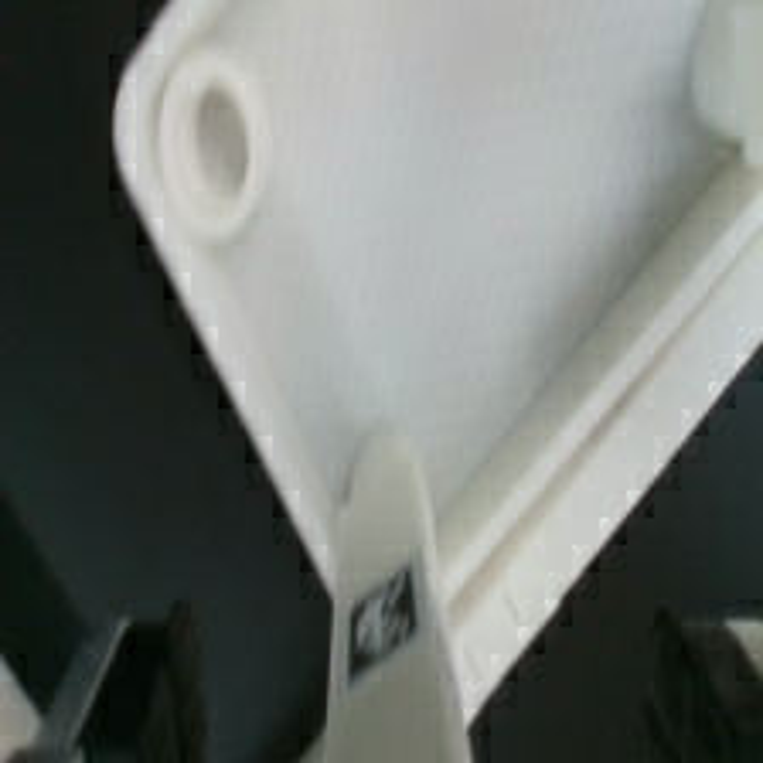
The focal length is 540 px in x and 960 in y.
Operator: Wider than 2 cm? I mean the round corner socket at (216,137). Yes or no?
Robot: Yes
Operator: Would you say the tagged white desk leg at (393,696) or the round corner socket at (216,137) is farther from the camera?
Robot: The more distant is the round corner socket.
